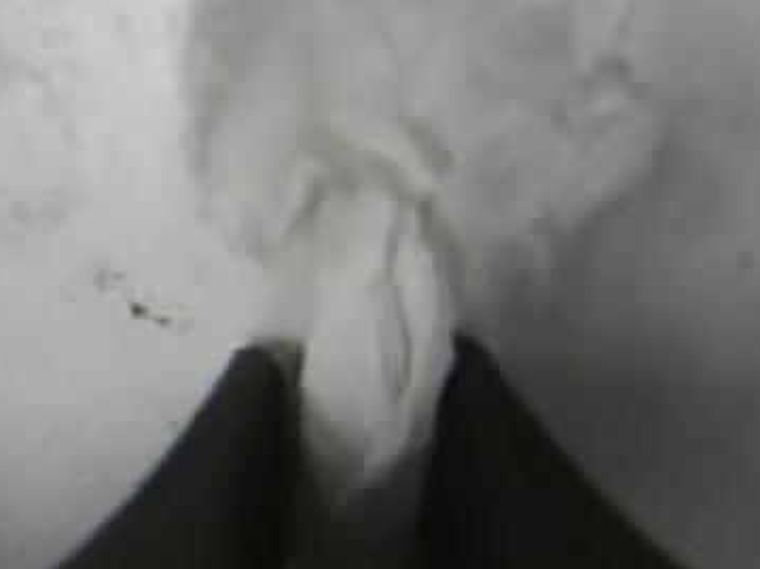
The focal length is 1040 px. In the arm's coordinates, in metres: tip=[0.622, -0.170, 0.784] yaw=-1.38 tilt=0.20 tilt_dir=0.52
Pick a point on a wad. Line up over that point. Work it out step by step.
Wad: pixel (409, 102)
Spot straight below the gripper: (358, 431)
Error right in the image ≈ 0.005 m
Error up in the image ≈ 0.040 m
Image right, in the arm's axes = (cos(yaw), sin(yaw)) = (cos(-1.38), sin(-1.38)) = (0.190, -0.982)
Image up, in the arm's axes = (-sin(yaw), cos(yaw)) = (0.982, 0.190)
Move = error right × image right + error up × image up = 0.005 × (0.190, -0.982) + 0.040 × (0.982, 0.190) = (0.040, 0.003) m
New position = tip + move = (0.622, -0.170) + (0.040, 0.003) = (0.662, -0.167) m
Length of the move = √(0.040² + 0.003²) = 0.040 m
Already lined up (within 0.02 m)? 0.040 ≥ 0.02, so no
